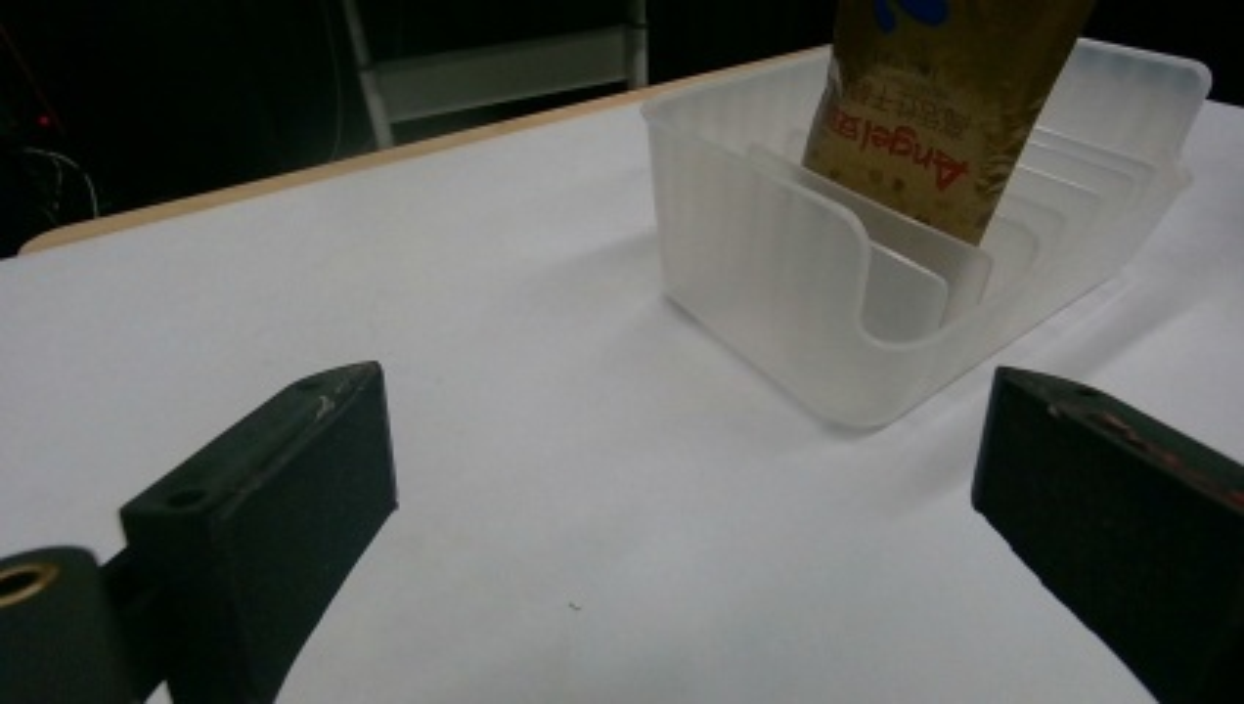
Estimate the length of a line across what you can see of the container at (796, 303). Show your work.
Actual size ≈ 23.5 cm
Edges: (660, 244), (1155, 227)
Size in the image = sqrt((1155 - 660)^2 + (244 - 227)^2) = 495 px
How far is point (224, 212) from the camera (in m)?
0.391
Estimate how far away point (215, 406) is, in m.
0.262
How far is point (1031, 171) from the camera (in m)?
0.288
